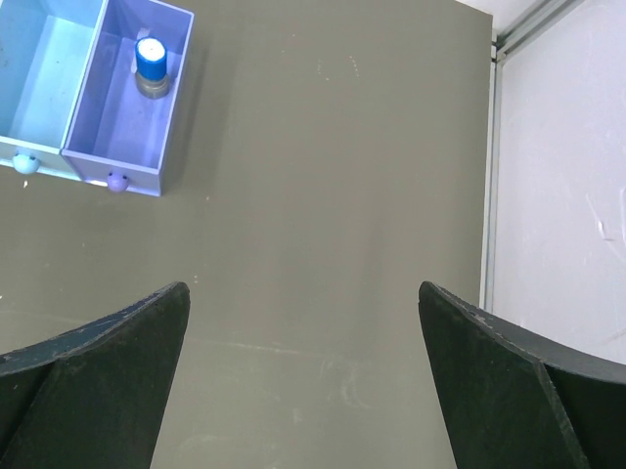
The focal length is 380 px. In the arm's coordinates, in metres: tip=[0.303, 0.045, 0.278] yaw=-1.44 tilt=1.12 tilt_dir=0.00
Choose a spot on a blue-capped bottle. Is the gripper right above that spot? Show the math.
Blue-capped bottle: pixel (150, 63)
Going straight down, the gripper lands at: (235, 313)
Gap right in the picture ≈ -0.097 m
Gap up in the picture ≈ 0.221 m
Picture right, in the arm's axes = (cos(yaw), sin(yaw)) = (cos(-1.44), sin(-1.44)) = (0.130, -0.991)
Picture up, in the arm's axes = (-sin(yaw), cos(yaw)) = (0.991, 0.130)
Move = gap right × picture right + gap up × picture up = -0.097 × (0.130, -0.991) + 0.221 × (0.991, 0.130) = (0.206, 0.125) m
Target = tip + move = (0.303, 0.045) + (0.206, 0.125) = (0.509, 0.170) m
Distance to move = √(0.206² + 0.125²) = 0.241 m
Lined up (within 0.02 m)? 0.241 ≥ 0.02, so no
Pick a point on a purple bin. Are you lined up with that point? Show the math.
Purple bin: pixel (98, 148)
Going straight down, the gripper lands at: (235, 313)
Gap right in the picture ≈ -0.145 m
Gap up in the picture ≈ 0.159 m
Picture right, in the arm's axes = (cos(yaw), sin(yaw)) = (cos(-1.44), sin(-1.44)) = (0.130, -0.991)
Picture up, in the arm's axes = (-sin(yaw), cos(yaw)) = (0.991, 0.130)
Move = gap right × picture right + gap up × picture up = -0.145 × (0.130, -0.991) + 0.159 × (0.991, 0.130) = (0.139, 0.164) m
Target = tip + move = (0.303, 0.045) + (0.139, 0.164) = (0.442, 0.209) m
Distance to move = √(0.139² + 0.164²) = 0.215 m
Lined up (within 0.02 m)? 0.215 ≥ 0.02, so no
